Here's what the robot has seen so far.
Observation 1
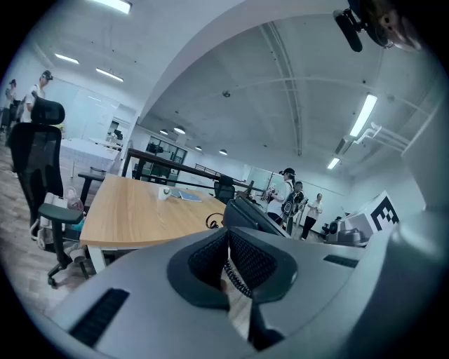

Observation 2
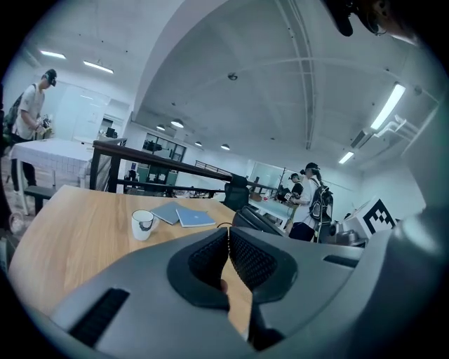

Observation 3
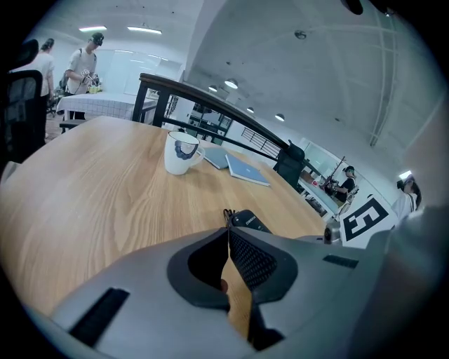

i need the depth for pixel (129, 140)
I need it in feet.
Pixel (129, 140) appears at a camera distance of 0.9 ft.

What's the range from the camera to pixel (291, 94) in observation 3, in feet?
Pixel (291, 94) in observation 3 is at a depth of 10.0 ft.

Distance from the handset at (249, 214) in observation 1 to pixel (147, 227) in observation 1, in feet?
The Euclidean distance from pixel (147, 227) in observation 1 to the handset at (249, 214) in observation 1 measures 1.7 ft.

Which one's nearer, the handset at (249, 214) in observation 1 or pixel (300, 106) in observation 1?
Looking at the handset at (249, 214) in observation 1 and pixel (300, 106) in observation 1, what sits nearer the lens is the handset at (249, 214) in observation 1.

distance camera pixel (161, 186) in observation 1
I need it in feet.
The picture puts pixel (161, 186) in observation 1 at a depth of 2.4 ft.

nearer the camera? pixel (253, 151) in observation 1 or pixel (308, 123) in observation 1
When pixel (253, 151) in observation 1 and pixel (308, 123) in observation 1 are compared by distance to the camera, the closer is pixel (308, 123) in observation 1.

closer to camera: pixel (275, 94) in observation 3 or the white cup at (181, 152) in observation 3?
Comparing pixel (275, 94) in observation 3 with the white cup at (181, 152) in observation 3, the nearer to the camera is the white cup at (181, 152) in observation 3.

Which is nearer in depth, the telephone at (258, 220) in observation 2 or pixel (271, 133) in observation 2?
Comparing how far the telephone at (258, 220) in observation 2 and pixel (271, 133) in observation 2 are from the camera, the nearer is the telephone at (258, 220) in observation 2.

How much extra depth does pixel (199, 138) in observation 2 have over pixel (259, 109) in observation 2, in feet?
Pixel (199, 138) in observation 2 sits deeper in the scene than pixel (259, 109) in observation 2, by 11.2 ft.

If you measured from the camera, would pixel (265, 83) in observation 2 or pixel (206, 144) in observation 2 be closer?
Checking pixel (265, 83) in observation 2 against pixel (206, 144) in observation 2, the one with less depth is pixel (265, 83) in observation 2.

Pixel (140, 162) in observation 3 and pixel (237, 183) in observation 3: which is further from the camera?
From the camera's viewpoint, the farther of pixel (140, 162) in observation 3 and pixel (237, 183) in observation 3 is pixel (237, 183) in observation 3.

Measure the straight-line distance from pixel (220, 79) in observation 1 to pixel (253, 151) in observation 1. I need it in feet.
The segment joining pixel (220, 79) in observation 1 and pixel (253, 151) in observation 1 has a length of 13.4 ft.

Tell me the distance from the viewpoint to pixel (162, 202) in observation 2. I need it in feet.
From the look of it, pixel (162, 202) in observation 2 is 2.0 ft from the camera.

